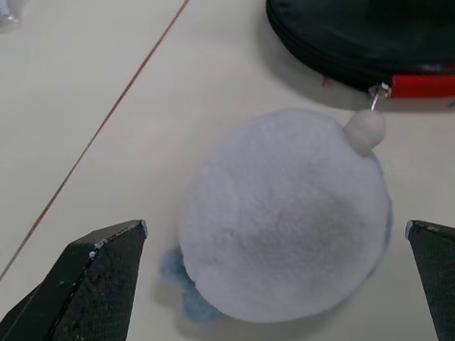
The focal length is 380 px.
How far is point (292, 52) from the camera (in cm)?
22.5
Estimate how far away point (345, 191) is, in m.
0.124
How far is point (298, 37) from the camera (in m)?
0.220
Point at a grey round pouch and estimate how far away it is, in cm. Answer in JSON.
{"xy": [285, 212], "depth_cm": 12.5}
